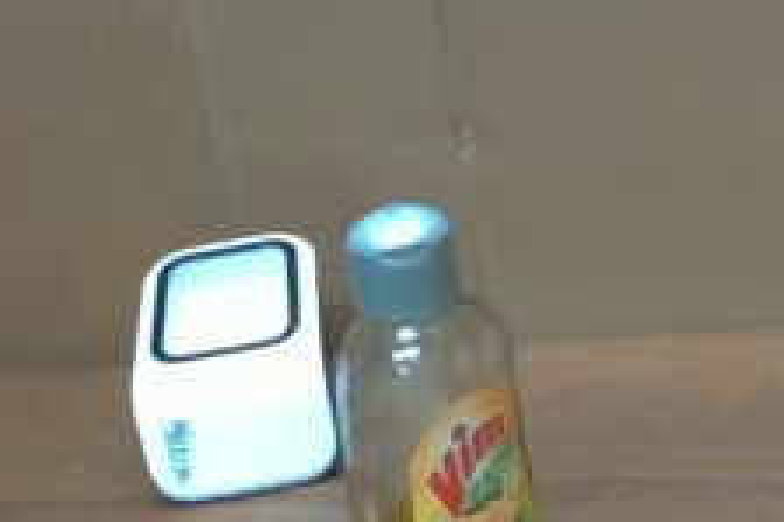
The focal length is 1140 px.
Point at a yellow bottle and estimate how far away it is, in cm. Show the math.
Position in the image: (425, 366)
Opposite edges: (346, 477), (522, 447)
Span in the image = sqrt((522 - 346)**2 + (477 - 447)**2) = 179 px
Actual span ~ 5.5 cm
Distance = focal length * actual span / span in the image = 1140 * 5.5 / 179 = 35.0 cm
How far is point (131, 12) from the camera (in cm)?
61.6
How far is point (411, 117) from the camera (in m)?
0.60
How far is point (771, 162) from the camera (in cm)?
56.9
